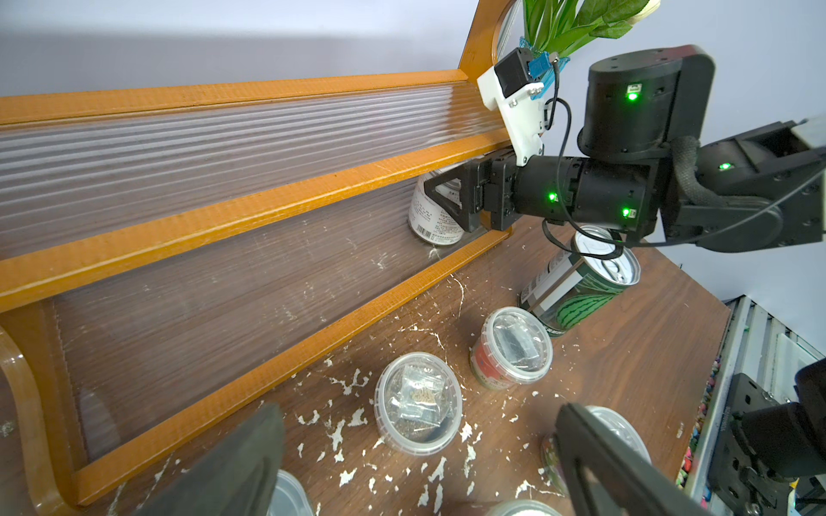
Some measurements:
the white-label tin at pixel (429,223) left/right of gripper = right
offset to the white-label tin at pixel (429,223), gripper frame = 1.7 cm right; 4.4 cm down; 27.9 cm forward
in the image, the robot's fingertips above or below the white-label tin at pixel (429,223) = below
